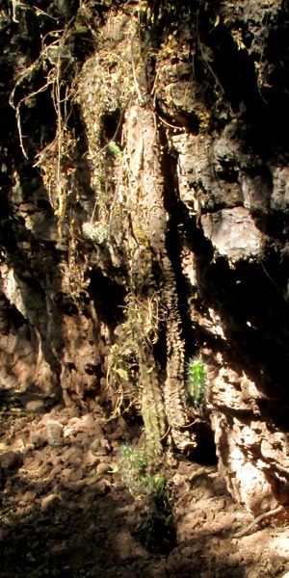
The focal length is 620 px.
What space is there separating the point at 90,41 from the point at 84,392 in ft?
8.16

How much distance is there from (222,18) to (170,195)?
37.4 inches

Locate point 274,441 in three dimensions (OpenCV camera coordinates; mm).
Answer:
(606, 714, 2910)

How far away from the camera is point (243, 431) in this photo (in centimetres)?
309

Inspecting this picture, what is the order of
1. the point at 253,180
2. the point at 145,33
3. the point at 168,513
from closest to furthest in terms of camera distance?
the point at 253,180 < the point at 145,33 < the point at 168,513

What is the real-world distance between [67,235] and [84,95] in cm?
98

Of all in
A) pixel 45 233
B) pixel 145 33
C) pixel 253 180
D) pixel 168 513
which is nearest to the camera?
pixel 253 180

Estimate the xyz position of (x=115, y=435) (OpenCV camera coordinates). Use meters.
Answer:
(-0.20, 0.99, 4.19)

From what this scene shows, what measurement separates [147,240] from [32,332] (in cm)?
280

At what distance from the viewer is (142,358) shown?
3287 mm

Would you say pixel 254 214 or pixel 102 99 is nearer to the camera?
pixel 254 214

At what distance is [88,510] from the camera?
3.59 meters

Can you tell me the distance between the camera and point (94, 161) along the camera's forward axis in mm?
3137

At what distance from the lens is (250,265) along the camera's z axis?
7.48 feet

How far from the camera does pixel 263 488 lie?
3.13 meters

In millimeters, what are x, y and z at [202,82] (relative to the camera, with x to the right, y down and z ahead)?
(221, -784, 2361)

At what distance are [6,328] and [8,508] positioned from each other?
241 centimetres

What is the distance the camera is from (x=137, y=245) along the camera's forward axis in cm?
310

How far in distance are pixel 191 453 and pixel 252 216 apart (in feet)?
6.13

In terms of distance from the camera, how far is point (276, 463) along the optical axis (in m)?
2.95

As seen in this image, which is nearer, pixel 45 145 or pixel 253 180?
pixel 253 180

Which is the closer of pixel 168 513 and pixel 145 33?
pixel 145 33

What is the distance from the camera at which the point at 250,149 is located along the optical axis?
218 centimetres
